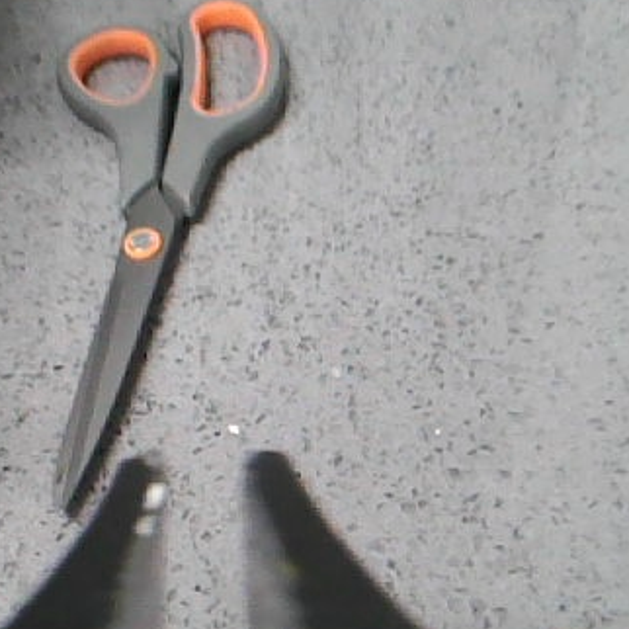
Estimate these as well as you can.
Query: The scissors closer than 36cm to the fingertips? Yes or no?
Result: Yes.
